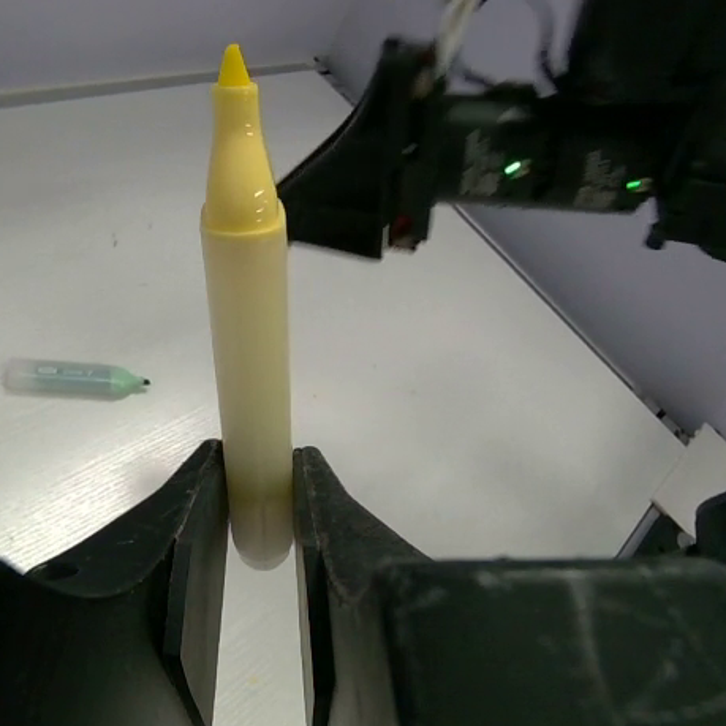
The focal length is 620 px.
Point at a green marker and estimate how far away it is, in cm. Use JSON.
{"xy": [75, 377], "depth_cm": 46.0}
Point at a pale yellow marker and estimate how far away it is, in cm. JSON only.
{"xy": [245, 315], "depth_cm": 10.7}
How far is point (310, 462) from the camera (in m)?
0.124
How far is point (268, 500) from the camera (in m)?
0.127
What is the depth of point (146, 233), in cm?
58.3
